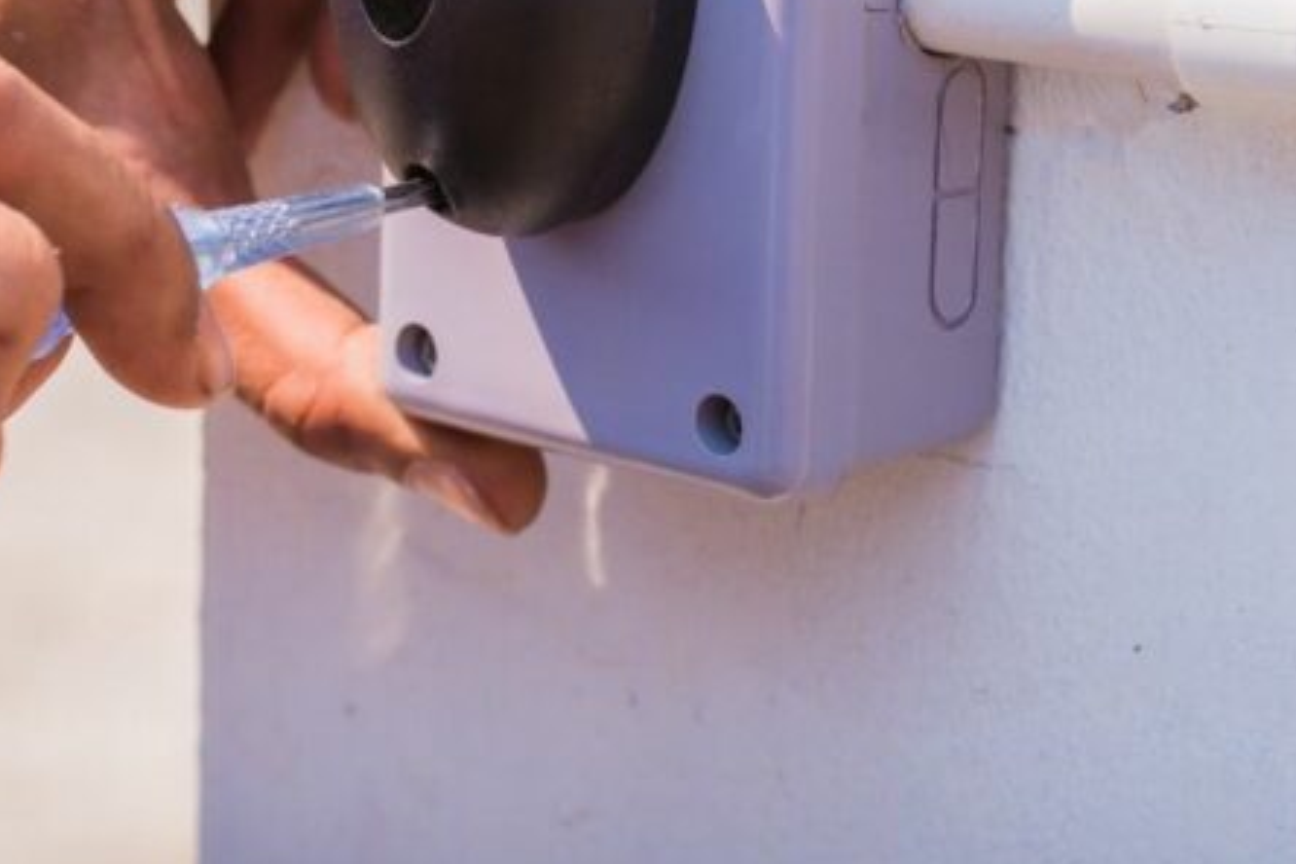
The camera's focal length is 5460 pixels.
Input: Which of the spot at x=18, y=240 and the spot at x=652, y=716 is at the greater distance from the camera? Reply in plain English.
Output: The spot at x=652, y=716 is further away.
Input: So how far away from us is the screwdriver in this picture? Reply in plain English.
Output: I'd say 69.1 centimeters.
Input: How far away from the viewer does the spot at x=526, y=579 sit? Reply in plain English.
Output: Depth: 76.7 centimeters.
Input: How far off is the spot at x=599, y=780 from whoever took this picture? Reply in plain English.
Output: Around 75.9 centimeters.
